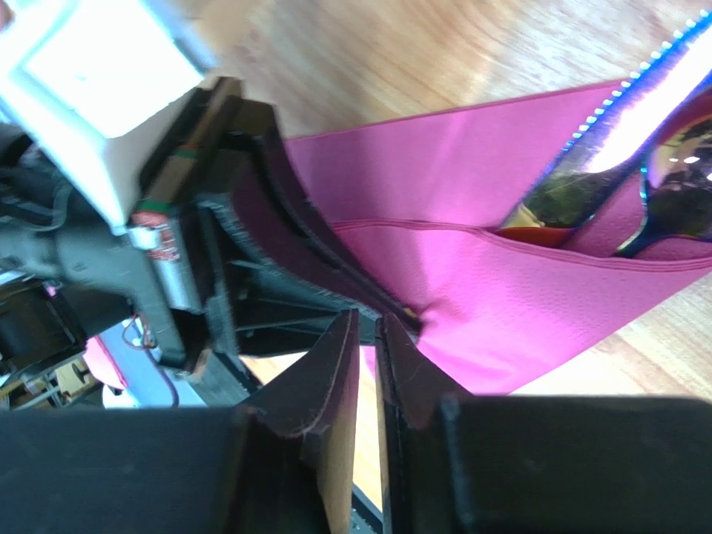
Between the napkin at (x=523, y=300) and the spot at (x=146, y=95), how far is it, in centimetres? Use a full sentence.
A straight line from the spot at (x=146, y=95) to the napkin at (x=523, y=300) would be 13.6 centimetres long.
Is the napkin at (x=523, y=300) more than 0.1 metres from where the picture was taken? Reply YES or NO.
YES
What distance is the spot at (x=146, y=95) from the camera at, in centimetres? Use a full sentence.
The depth of the spot at (x=146, y=95) is 11.4 centimetres.
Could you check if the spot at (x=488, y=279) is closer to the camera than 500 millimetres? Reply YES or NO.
YES
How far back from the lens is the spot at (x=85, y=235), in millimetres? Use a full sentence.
The range from the camera to the spot at (x=85, y=235) is 161 millimetres.
